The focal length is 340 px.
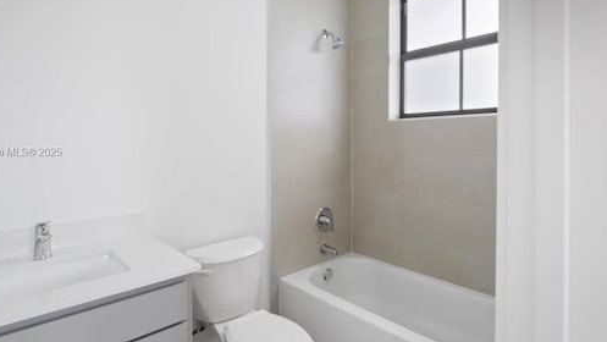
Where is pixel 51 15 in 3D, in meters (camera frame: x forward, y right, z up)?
(1.28, -0.99, 0.61)

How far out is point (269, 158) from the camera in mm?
2049

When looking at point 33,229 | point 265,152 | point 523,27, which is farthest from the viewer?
point 265,152

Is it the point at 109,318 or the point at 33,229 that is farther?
the point at 33,229

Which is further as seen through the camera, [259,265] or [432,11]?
[432,11]

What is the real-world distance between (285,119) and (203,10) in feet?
2.52

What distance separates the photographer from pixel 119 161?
1.49 meters

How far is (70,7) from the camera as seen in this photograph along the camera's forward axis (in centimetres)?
131

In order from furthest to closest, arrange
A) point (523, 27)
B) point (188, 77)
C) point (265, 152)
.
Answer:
point (265, 152)
point (188, 77)
point (523, 27)

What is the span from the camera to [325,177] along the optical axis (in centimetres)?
240

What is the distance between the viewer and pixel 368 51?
7.93 feet

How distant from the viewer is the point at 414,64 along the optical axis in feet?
7.77

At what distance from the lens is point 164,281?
3.77 ft

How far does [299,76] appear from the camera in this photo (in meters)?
2.18

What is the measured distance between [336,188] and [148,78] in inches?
57.7

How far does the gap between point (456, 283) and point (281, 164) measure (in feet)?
4.24

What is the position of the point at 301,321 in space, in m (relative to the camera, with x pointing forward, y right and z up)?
(1.99, -0.02, -0.86)

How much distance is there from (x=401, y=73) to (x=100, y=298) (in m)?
2.20

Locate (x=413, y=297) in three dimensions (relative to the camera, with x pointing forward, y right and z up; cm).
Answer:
(225, 71, -81)

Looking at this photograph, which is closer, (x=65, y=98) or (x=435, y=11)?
(x=65, y=98)

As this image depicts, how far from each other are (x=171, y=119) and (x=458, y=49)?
5.89ft

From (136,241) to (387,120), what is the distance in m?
1.71

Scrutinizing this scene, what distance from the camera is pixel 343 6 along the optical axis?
2451 millimetres
